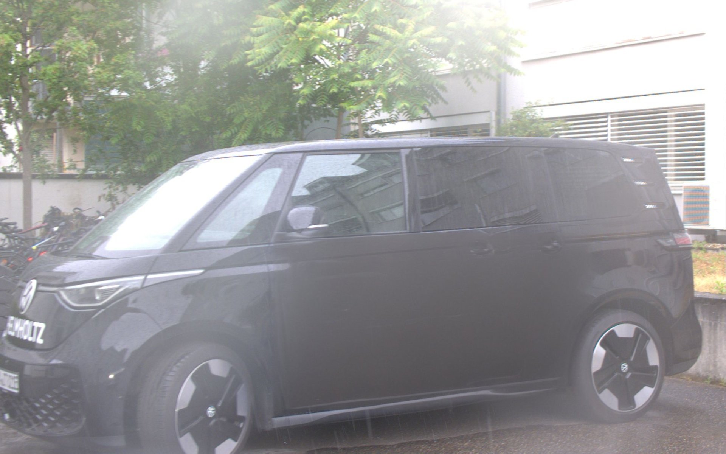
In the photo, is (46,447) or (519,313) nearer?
(46,447)

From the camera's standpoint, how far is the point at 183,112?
68.1 ft

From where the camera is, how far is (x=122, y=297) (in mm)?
6945

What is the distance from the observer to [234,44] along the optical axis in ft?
63.3

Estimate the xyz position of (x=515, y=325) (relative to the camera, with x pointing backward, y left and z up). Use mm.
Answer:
(-8046, -960, -639)

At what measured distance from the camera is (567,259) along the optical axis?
8.21 metres

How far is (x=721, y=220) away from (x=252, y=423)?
36.2 feet

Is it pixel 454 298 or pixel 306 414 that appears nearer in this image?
pixel 306 414

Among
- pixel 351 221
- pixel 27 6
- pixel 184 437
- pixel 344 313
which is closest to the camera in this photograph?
pixel 184 437

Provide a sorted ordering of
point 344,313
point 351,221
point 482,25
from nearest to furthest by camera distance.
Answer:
point 344,313 < point 351,221 < point 482,25

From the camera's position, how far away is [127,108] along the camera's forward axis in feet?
66.7

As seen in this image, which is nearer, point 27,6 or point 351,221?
point 351,221

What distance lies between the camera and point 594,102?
20.0 metres

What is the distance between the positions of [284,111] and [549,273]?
11948 millimetres

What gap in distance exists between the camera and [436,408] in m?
7.75

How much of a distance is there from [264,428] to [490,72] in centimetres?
1183

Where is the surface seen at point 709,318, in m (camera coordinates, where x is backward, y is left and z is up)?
(-10.12, -2.72, -0.74)

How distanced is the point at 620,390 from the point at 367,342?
194 cm

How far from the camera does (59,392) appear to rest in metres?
7.06

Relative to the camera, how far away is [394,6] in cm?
1853

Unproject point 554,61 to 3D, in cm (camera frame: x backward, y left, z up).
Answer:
(-2095, -313, 259)

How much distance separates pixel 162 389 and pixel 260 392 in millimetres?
607

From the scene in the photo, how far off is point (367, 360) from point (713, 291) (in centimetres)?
444
